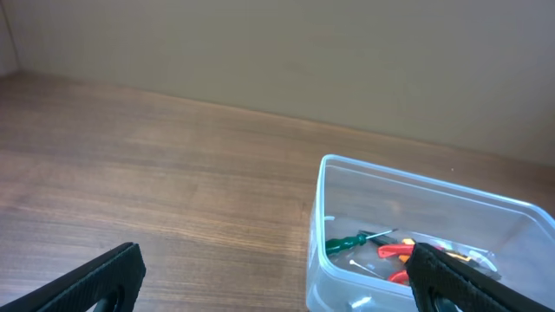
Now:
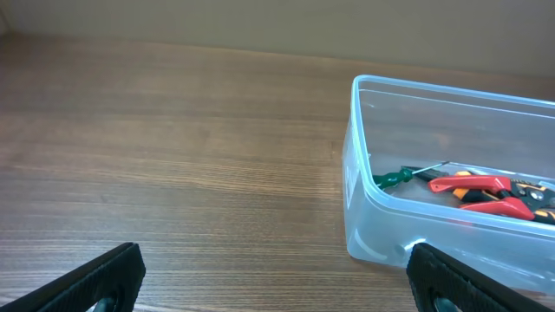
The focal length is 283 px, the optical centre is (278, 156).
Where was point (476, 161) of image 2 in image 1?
[422, 229]
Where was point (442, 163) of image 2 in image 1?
[393, 229]
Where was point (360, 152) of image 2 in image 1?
[319, 227]
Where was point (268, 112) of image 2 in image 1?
[250, 170]
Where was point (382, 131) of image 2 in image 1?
[345, 199]
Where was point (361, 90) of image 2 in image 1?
[327, 166]
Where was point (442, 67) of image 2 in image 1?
[405, 136]
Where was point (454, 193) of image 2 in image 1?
[400, 258]
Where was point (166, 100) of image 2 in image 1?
[161, 151]
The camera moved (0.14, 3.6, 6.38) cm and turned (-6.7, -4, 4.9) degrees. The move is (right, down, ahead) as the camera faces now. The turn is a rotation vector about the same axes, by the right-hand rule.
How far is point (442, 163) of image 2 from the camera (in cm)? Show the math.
Same point in image 1: (393, 229)
Lens distortion: small
Without the rotation = (393, 229) rotated by (6.7, 4, -4.9) degrees = (419, 185)
Parallax in x = 419 − 442 = -23 px
Pixels from centre = 419 − 278 = 141 px
Depth = (focal length × move right − pixels from centre × move ahead) ÷ parallax = (283 × 0.14 − 141 × 6.38) ÷ (-23) = (39.62 − 899.58) ÷ (-23) = -859.96 ÷ (-23) = 37.4 cm
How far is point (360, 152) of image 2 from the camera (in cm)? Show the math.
Same point in image 1: (319, 227)
Lens distortion: small
Without the rotation = (319, 227) rotated by (6.7, 4, -4.9) degrees = (343, 189)
Parallax in y = 189 − 152 = 37 px
Pixels from centre = 189 − 156 = 33 px
Depth = (focal length × move down − pixels from centre × move ahead) ÷ parallax = (283 × 3.6 − 33 × 6.38) ÷ 37 = (1018.8 − 210.54) ÷ 37 = 808.26 ÷ 37 = 21.8 cm
